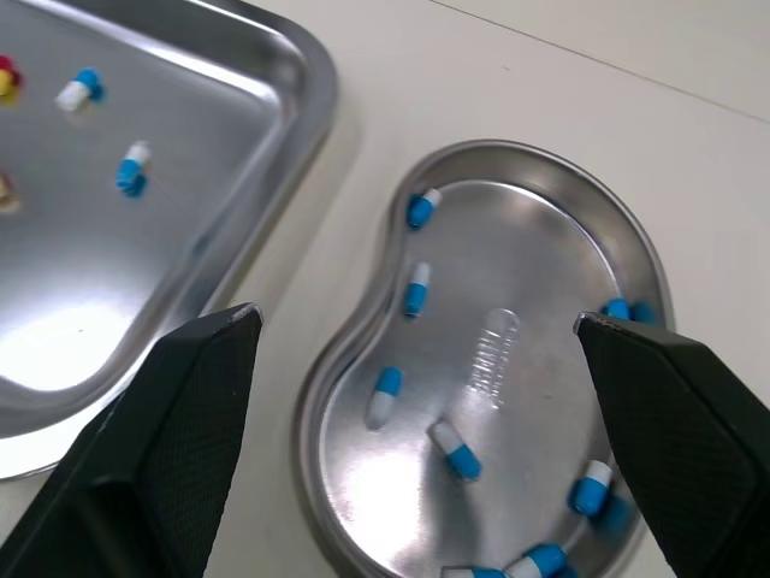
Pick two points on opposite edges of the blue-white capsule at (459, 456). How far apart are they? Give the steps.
True size ≈ 2.3 cm
Edge pixels: (434, 425), (476, 478)
Apparent size = √((476 - 434)² + (478 - 425)²) = 68 px
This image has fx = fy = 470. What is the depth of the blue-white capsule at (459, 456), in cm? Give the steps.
Distance from the camera = focal length × true size / apparent size = 470 × 2.3 / 68 = 15.9 cm
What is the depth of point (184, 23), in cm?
23.3
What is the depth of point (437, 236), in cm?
20.8
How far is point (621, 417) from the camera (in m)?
0.085
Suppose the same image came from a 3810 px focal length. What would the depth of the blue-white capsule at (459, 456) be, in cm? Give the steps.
Distance from the camera = focal length × true size / apparent size = 3810 × 2.3 / 68 = 128.9 cm
